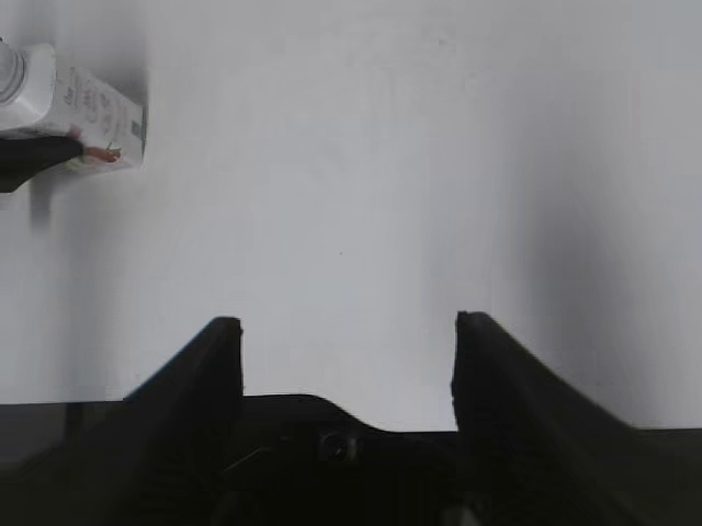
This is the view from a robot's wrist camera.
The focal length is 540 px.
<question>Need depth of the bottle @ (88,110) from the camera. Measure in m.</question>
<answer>It's about 0.371 m away.</answer>
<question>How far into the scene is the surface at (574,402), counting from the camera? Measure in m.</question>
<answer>Somewhere near 0.083 m.</answer>
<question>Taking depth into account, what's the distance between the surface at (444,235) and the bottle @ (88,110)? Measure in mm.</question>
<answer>I get 257 mm.</answer>
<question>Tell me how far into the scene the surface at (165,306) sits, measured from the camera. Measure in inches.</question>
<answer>It's 16.1 in away.</answer>
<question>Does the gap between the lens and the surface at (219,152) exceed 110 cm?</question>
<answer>no</answer>
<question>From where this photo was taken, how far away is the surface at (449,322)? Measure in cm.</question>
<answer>Depth: 34.6 cm.</answer>
